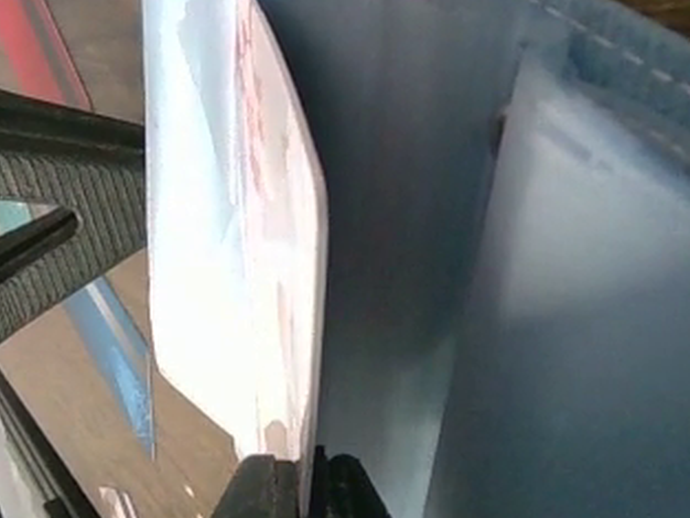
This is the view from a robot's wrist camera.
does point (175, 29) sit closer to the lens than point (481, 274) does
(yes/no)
no
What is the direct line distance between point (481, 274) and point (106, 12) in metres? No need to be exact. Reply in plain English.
The vector from point (481, 274) to point (106, 12) has a length of 0.12 m.
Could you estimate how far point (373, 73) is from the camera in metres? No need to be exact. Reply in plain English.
The distance between the lens and point (373, 73) is 0.08 m.
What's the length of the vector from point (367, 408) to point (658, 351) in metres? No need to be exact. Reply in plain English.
As the crow flies, point (367, 408) to point (658, 351) is 0.05 m.
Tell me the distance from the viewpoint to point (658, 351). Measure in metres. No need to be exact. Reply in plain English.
The estimated depth of point (658, 351) from the camera is 0.06 m.
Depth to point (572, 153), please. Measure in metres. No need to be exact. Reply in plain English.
Point (572, 153) has a depth from the camera of 0.06 m.
